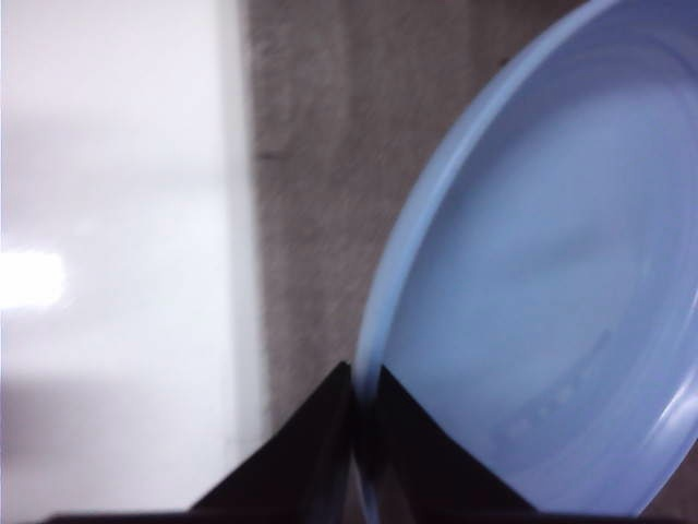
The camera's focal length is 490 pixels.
- Which is the closer of the two, the spot at pixel (x=383, y=449) or the blue plate at (x=545, y=284)?
- The spot at pixel (x=383, y=449).
- Which is the closer of the two, the spot at pixel (x=479, y=217) or the spot at pixel (x=61, y=270)?
- The spot at pixel (x=479, y=217).
- Which is the closer of the two, the spot at pixel (x=321, y=314) or the spot at pixel (x=47, y=416)?
- The spot at pixel (x=47, y=416).
- Which is the closer of the two, the spot at pixel (x=410, y=226) or the spot at pixel (x=681, y=498)?
- The spot at pixel (x=410, y=226).
- How far is the spot at pixel (x=61, y=270) located from the blue plate at (x=545, y=284) (cm)? Roughly is fine. Say it as you would aloud.
- Nineteen centimetres.
